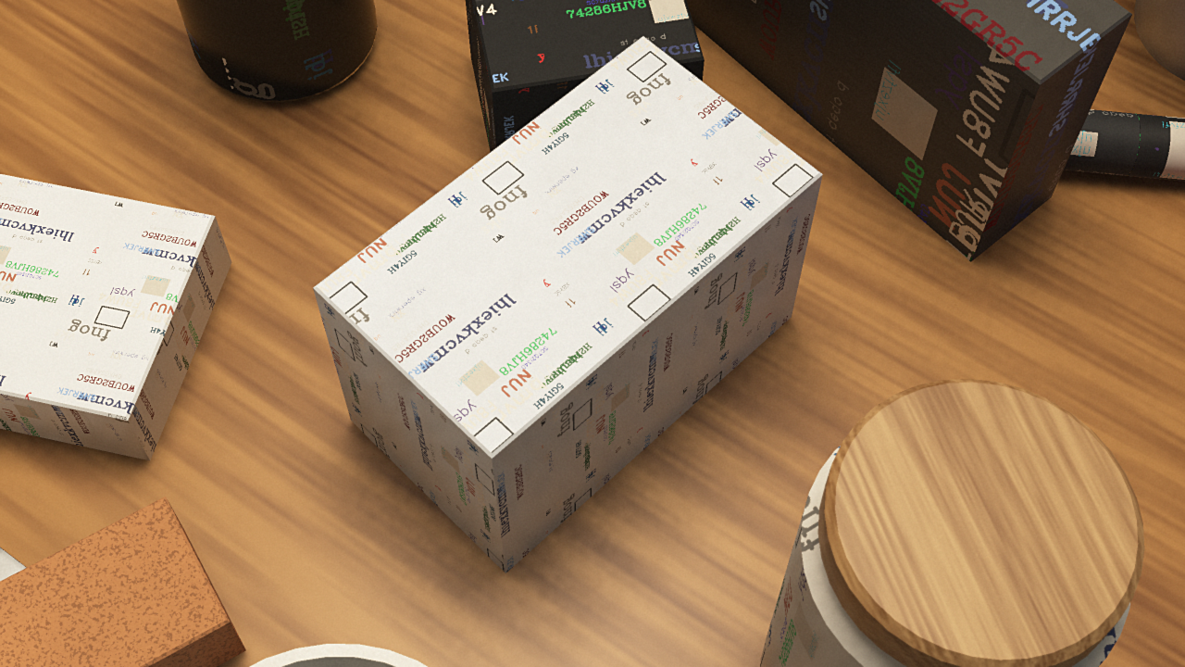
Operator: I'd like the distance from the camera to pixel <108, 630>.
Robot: around 422 mm
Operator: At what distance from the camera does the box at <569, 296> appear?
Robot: around 413 mm
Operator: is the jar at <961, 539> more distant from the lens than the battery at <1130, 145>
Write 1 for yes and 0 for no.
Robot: 0
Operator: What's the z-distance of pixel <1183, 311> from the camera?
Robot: around 504 mm
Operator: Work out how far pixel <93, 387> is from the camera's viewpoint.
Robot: around 456 mm
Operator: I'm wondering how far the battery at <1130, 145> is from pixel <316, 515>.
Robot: around 290 mm
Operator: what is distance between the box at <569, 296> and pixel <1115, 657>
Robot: around 189 mm
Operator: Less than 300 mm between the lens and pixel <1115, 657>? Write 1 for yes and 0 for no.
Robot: 0
